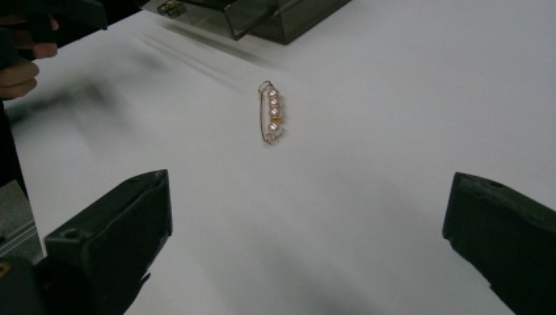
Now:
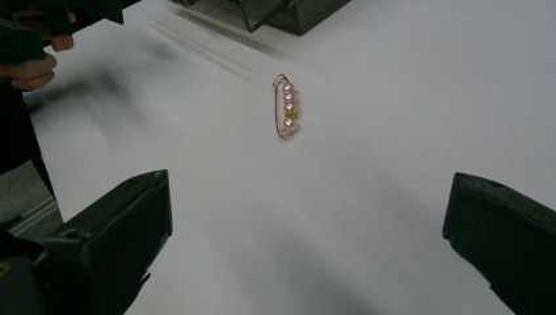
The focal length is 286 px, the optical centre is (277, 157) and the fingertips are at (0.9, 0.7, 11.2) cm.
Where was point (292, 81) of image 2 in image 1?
[277, 87]
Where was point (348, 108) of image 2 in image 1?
[334, 112]
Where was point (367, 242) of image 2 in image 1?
[359, 246]
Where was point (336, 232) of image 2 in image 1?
[325, 237]
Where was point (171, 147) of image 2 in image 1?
[154, 155]
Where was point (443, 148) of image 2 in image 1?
[438, 150]
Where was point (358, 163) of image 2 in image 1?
[346, 166]
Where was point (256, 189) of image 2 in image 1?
[240, 195]
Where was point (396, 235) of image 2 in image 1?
[390, 238]
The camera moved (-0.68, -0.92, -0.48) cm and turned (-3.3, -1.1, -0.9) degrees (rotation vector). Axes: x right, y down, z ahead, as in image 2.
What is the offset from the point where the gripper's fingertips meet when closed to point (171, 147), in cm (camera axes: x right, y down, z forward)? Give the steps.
Same point in image 1: (154, 155)
Lens distortion: small, but there's too little parallax to triangulate reliably
Depth by eye ≈ 24.9 cm
Right of the camera = (x − centre x) × depth / focal length = (171 − 277) × 24.9 / 286 = -9.2 cm
Down from the camera = (y − centre y) × depth / focal length = (147 − 157) × 24.9 / 286 = -0.9 cm
Offset = (right, down, depth) − fingertips = (-9.2, -0.9, 24.9) − (0.9, 0.7, 11.2) = (-10.1, -1.6, 13.7) cm
Would closing now pinch that exact spot? no
